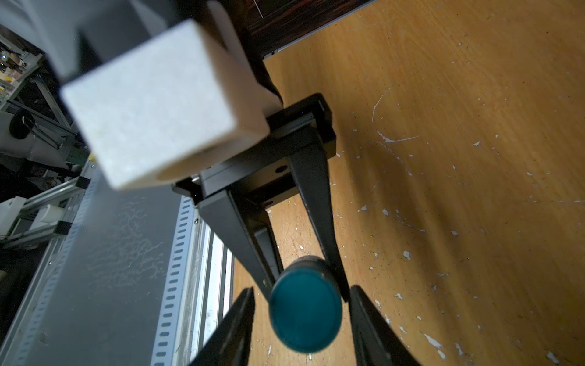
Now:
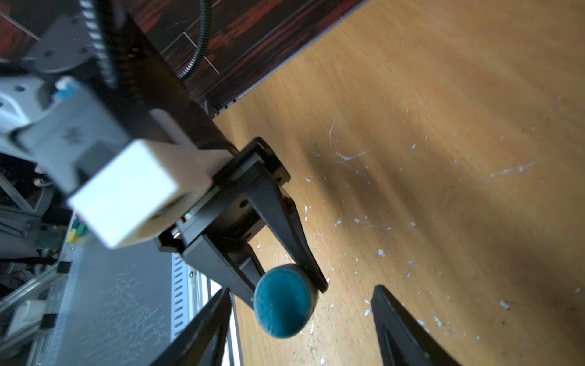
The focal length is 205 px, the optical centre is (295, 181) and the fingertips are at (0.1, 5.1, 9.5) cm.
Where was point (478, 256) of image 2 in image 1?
[532, 292]
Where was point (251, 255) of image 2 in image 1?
[267, 226]
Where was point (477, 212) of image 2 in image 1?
[544, 240]
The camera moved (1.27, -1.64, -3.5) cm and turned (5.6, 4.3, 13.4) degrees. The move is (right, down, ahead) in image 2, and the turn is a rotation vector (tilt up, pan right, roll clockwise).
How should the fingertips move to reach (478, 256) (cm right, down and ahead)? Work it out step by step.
In image 1: (532, 292)
Lens distortion: small
Without the rotation = (532, 292) rotated by (-5.6, -4.3, -13.4) degrees = (528, 253)
Shift in x = 528 - 478 = 50 px
Pixels from centre = 528 - 295 = 233 px
Depth = (focal length * move right - pixels from centre * move ahead) / shift = (205 * 1.27 - 233 * (-3.5)) / 50 = (260.35 - (-815.5)) / 50 = 1075.85 / 50 = 21.5 cm
Right of the camera: about 19.2 cm
Down from the camera: about 7.4 cm
From the fingertips = (right, down, depth) - fingertips = (19.2, 7.4, 21.5) - (0.1, 5.1, 9.5) = (19.1, 2.3, 12.0) cm
Between the fingers? no
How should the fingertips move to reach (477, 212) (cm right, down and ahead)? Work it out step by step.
In image 1: (544, 240)
Lens distortion: small
Without the rotation = (544, 240) rotated by (-5.6, -4.3, -13.4) degrees = (521, 202)
Shift in x = 521 - 477 = 44 px
Pixels from centre = 521 - 295 = 226 px
Depth = (focal length * move right - pixels from centre * move ahead) / shift = (205 * 1.27 - 226 * (-3.5)) / 44 = (260.35 - (-791)) / 44 = 1051.35 / 44 = 23.9 cm
Right of the camera: about 21.2 cm
Down from the camera: about 3.4 cm
From the fingertips = (right, down, depth) - fingertips = (21.2, 3.4, 23.9) - (0.1, 5.1, 9.5) = (21.1, -1.7, 14.4) cm
Between the fingers? no
